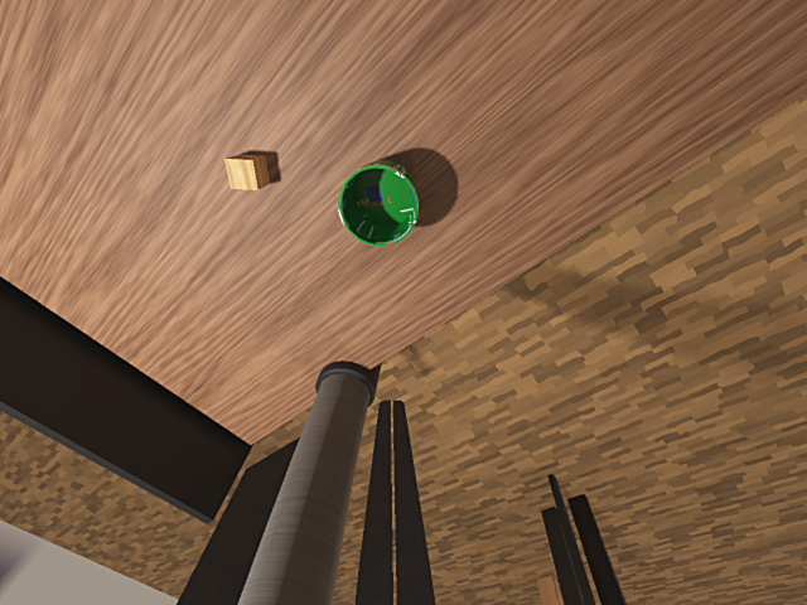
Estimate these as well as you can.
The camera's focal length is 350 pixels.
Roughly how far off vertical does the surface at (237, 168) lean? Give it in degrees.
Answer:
90°.
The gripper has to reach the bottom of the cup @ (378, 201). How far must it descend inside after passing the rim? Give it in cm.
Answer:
5 cm.
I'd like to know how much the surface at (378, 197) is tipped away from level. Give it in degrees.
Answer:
0°.
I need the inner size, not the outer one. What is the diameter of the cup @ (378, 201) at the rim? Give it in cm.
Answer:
7 cm.
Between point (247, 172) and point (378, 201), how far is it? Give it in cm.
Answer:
14 cm.
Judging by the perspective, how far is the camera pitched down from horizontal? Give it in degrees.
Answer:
59°.
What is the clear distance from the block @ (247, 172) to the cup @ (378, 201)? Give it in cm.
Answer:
9 cm.
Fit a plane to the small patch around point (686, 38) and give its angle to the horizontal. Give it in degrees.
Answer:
0°.
